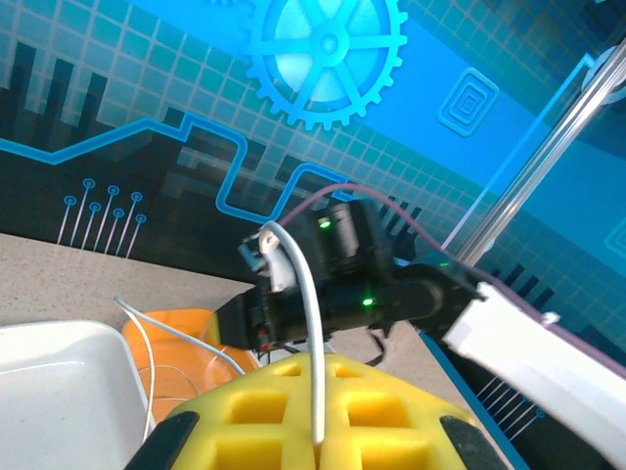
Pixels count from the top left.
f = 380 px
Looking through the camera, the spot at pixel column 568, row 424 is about 30.4 cm away.
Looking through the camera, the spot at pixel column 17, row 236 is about 61.2 cm away.
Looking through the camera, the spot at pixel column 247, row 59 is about 59.4 cm away.
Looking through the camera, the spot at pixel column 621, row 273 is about 73.0 cm away.
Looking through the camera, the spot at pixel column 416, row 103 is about 73.4 cm away.
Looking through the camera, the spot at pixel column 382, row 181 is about 80.9 cm away.
